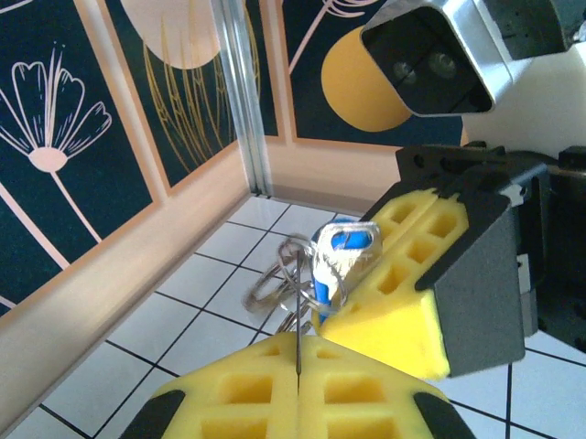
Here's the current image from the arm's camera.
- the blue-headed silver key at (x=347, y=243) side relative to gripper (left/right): right
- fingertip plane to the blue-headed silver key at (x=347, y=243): 3.3 cm
